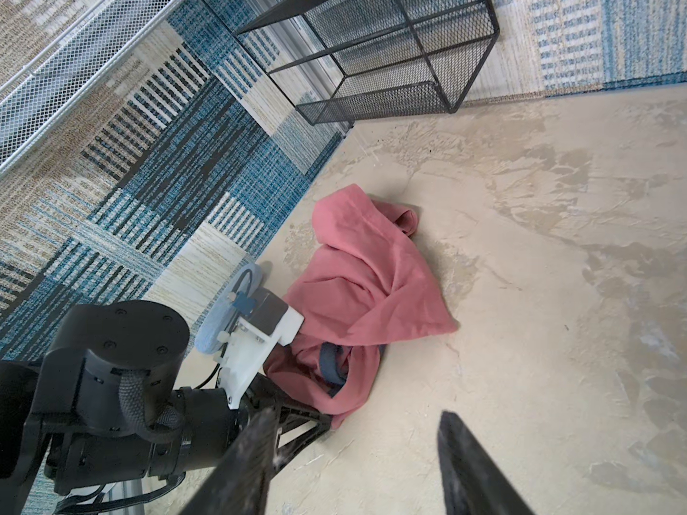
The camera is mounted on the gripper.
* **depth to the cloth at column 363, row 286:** 0.332 m
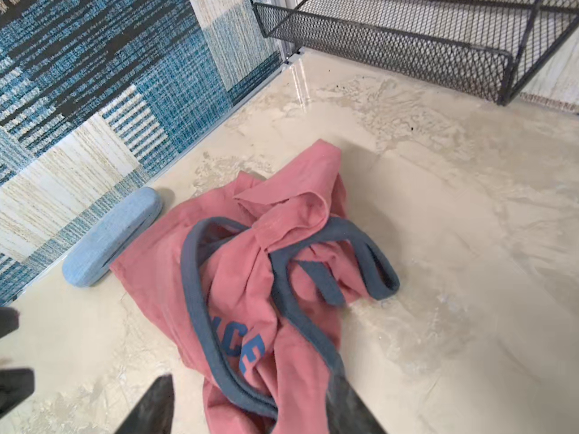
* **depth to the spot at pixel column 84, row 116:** 0.425 m
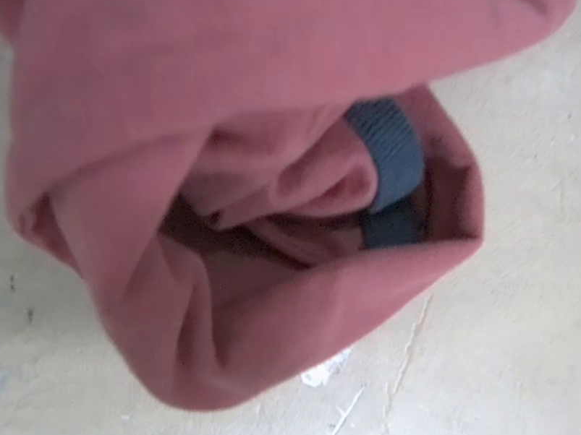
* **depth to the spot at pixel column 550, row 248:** 0.180 m
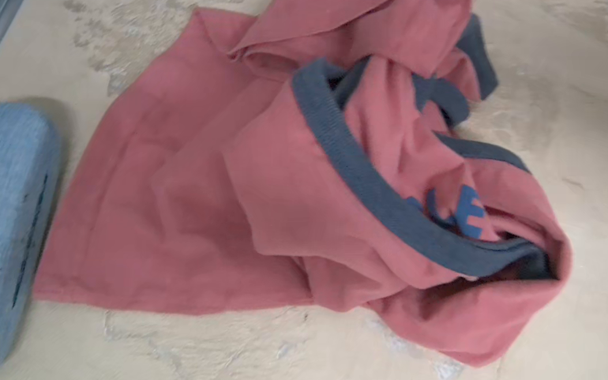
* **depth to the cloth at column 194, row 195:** 0.254 m
